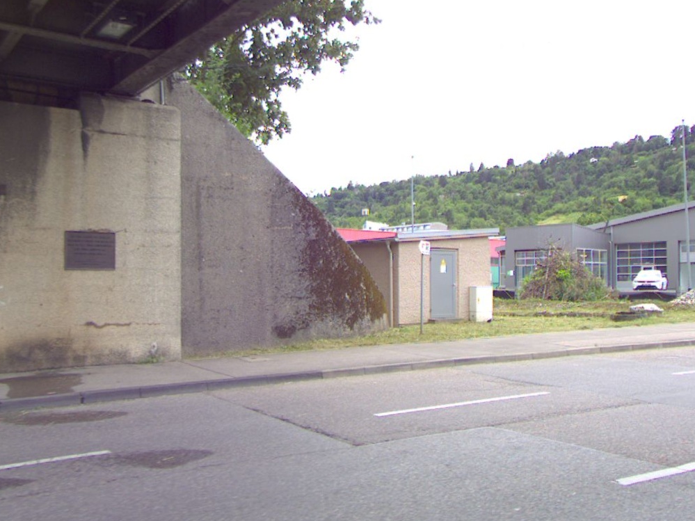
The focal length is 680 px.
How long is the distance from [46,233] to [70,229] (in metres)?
0.39

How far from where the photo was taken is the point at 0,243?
10114 mm

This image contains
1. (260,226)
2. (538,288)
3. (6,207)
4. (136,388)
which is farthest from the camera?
(538,288)

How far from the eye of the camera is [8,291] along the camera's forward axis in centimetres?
1019

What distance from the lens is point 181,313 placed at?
12.6 m

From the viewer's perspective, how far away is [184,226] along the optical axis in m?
12.8

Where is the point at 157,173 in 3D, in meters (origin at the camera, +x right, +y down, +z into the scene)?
(-3.33, -1.45, 11.72)

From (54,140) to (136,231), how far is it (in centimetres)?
194

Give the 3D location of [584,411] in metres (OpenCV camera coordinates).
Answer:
(2.53, 1.57, 7.64)

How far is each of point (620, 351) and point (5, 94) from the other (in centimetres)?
1193

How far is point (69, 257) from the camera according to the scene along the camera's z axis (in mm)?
10769

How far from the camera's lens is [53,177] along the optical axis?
418 inches

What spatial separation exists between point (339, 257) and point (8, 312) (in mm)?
7434

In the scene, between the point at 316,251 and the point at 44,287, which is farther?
the point at 316,251

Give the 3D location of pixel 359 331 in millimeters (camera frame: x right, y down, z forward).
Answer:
(227, 1542, 15470)

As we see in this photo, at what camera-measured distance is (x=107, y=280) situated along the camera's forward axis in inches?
438

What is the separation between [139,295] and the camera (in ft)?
37.6

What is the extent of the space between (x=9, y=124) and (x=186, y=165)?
3.51m

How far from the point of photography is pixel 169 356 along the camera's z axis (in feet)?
36.6

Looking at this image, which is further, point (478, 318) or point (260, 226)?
point (478, 318)

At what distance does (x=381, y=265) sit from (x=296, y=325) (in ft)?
27.9

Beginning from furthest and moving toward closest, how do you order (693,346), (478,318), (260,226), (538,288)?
(538,288) > (478,318) > (693,346) > (260,226)

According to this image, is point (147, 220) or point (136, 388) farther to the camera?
point (147, 220)
